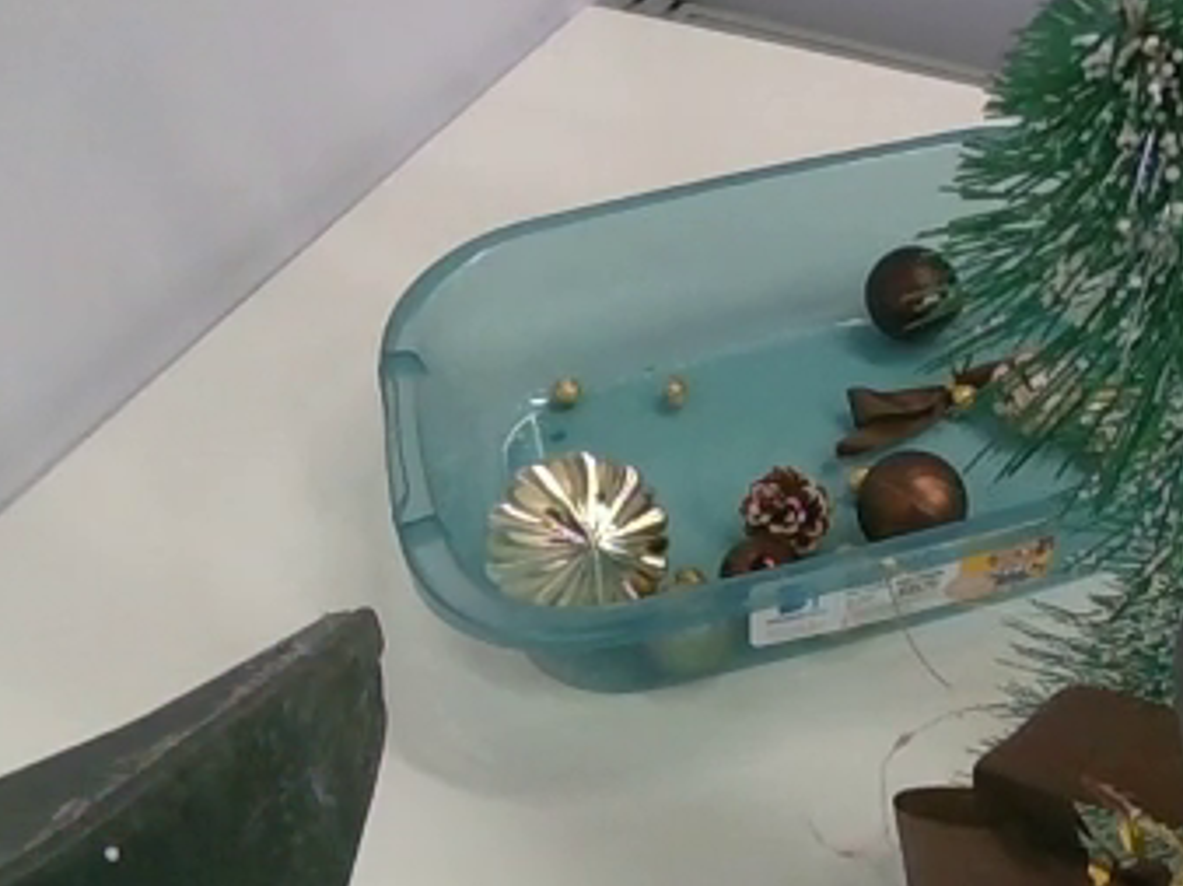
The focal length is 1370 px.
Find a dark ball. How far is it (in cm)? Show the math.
Pixel: (908, 288)
Opposite edges: (913, 246), (913, 337)
Span in pixels = 337 - 246 = 91 px
Physical span ≈ 4.5 cm
Depth = focal length × physical span / span in pixels = 1370 × 4.5 / 91 = 67.7 cm
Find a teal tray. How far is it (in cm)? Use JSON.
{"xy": [722, 288], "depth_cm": 68.7}
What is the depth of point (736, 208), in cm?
66.6
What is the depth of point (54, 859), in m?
0.08
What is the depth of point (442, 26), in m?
0.85
